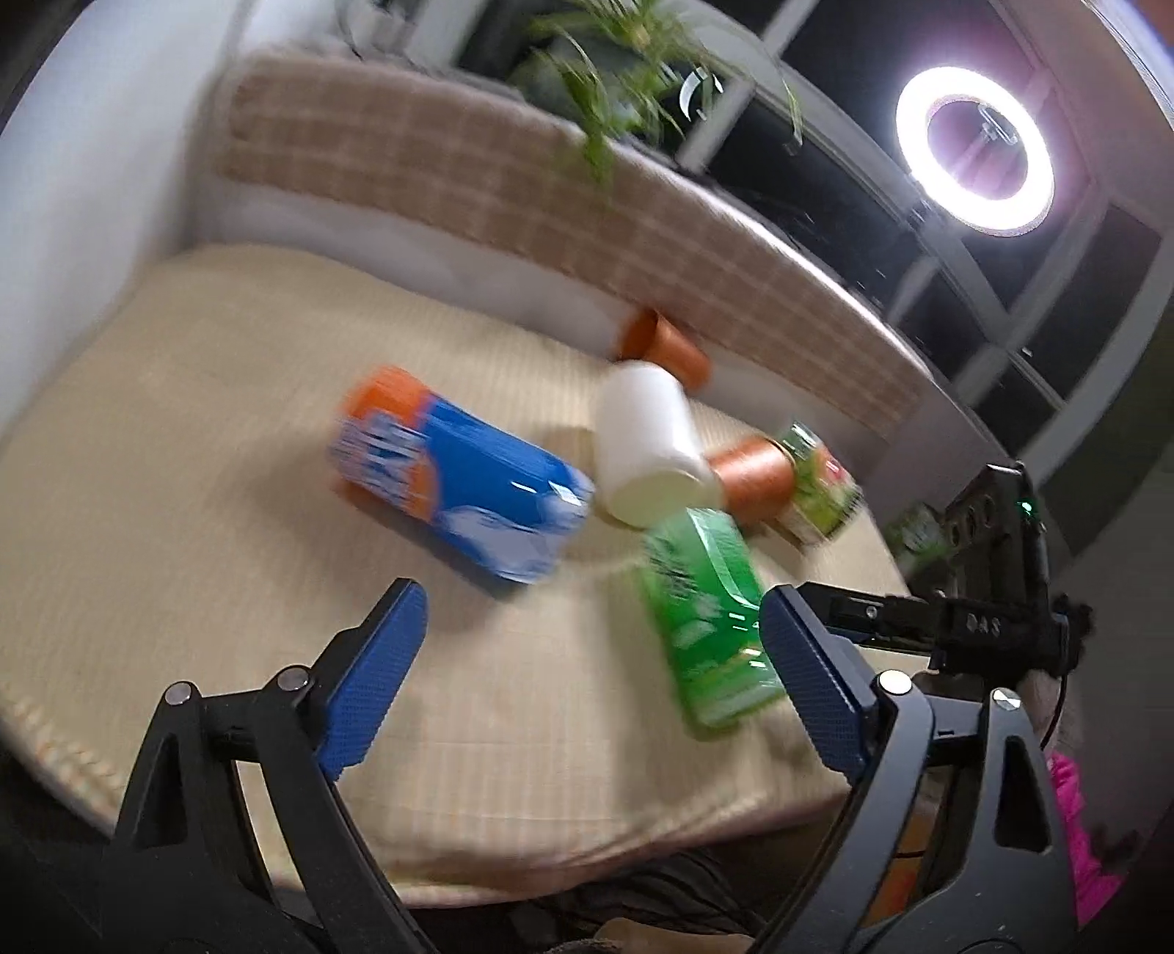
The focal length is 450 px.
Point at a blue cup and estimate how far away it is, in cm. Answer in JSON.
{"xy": [456, 483], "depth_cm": 19.9}
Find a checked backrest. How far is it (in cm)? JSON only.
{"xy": [513, 169], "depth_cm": 32.9}
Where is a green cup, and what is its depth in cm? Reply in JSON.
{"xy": [704, 609], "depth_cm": 22.6}
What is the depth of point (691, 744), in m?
0.214
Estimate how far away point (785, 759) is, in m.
0.228
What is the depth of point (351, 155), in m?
0.293
